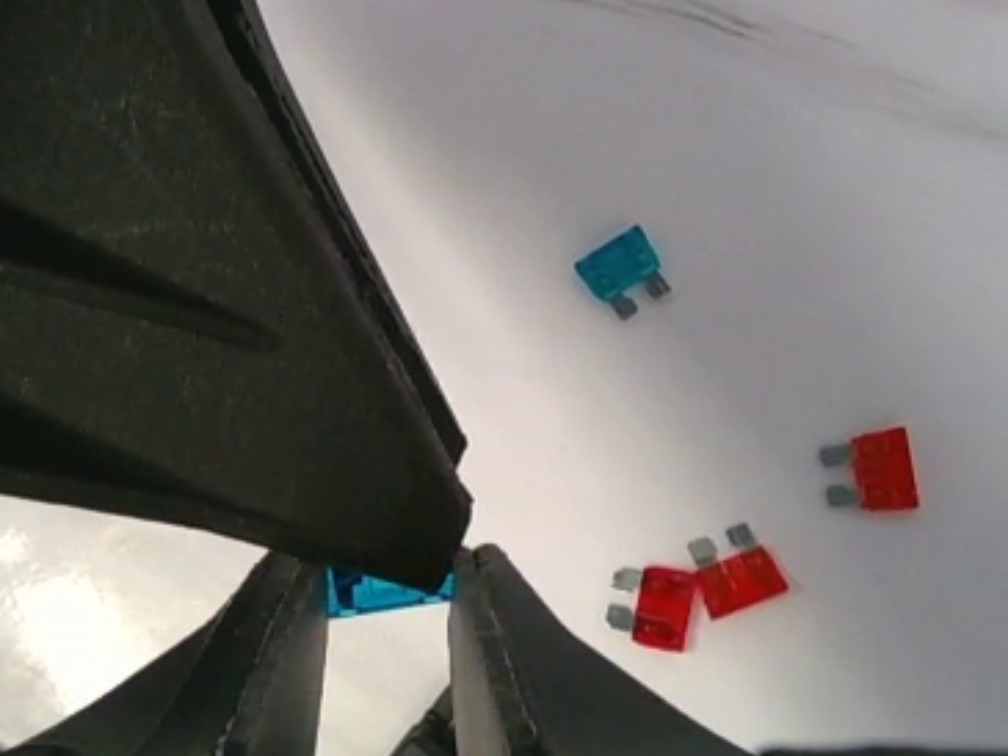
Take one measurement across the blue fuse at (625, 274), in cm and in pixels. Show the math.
Real span ≈ 1.8 cm
Edges: (593, 295), (654, 257)
Span in the image = √((654 - 593)² + (295 - 257)²) = 72 px
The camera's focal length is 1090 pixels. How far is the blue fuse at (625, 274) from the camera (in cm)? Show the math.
Distance from the camera = focal length · real span / span in the image = 1090 · 1.8 / 72 = 27.2 cm
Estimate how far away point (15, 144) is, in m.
0.112
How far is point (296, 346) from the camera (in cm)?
12.2
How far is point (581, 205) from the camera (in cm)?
27.8
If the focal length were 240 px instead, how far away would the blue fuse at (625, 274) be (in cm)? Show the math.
Distance from the camera = focal length · real span / span in the image = 240 · 1.8 / 72 = 6.0 cm
